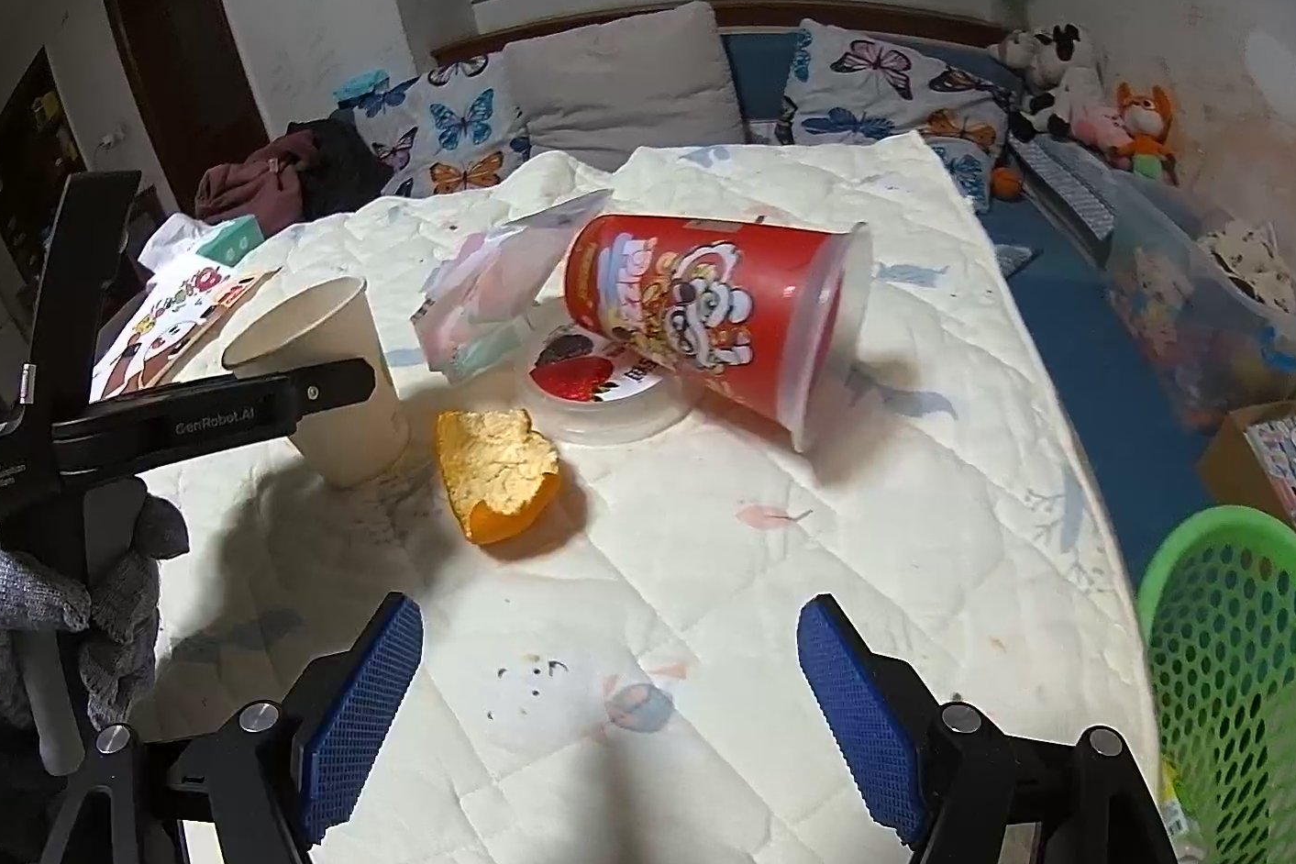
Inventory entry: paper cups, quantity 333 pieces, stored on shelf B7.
**Question:** In three-dimensional space, how far apart are the orange peel at (504,474) and the quilt at (789,593)? A rough figure will do.
**Answer:** 113 millimeters

**Question:** Please work out how wide the orange peel at (504,474) is. A rough figure will do.
**Answer:** 47 millimeters

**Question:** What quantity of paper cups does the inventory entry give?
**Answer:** The entry gives a quantity of 333 pieces.

**Question:** What is the distance between the camera and the round strawberry lid at (596,396)? A rough figure will do.
**Answer:** 246 millimeters

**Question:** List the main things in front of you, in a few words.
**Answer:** Paper cup, orange peel, red tub, clear lid, plastic wrapper, cushions, green basket

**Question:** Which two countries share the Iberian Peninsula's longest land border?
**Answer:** Spain and Portugal

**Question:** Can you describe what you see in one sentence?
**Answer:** A piece of orange peel, a paper cup, a red tub, a round clear lid and a crumpled plastic wrapper sit on a pale quilted cover, with cushions and soft toys in the background.

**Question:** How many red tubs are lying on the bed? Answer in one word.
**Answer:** One

